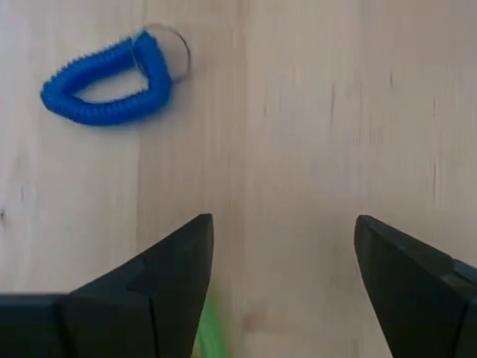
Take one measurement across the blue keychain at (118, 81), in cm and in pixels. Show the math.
Actual size ≈ 3.4 cm
Opposite edges: (104, 49), (136, 119)
Apparent size = √((136 − 104)² + (119 − 49)²) = 77 px
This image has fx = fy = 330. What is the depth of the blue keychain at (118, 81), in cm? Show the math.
Depth = focal length × actual size ÷ apparent size = 330 × 3.4 ÷ 77 = 14.6 cm
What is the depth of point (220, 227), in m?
0.138
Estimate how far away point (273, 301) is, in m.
0.134
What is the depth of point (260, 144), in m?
0.138
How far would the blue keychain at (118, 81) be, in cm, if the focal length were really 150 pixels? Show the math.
Depth = focal length × actual size ÷ apparent size = 150 × 3.4 ÷ 77 = 6.6 cm
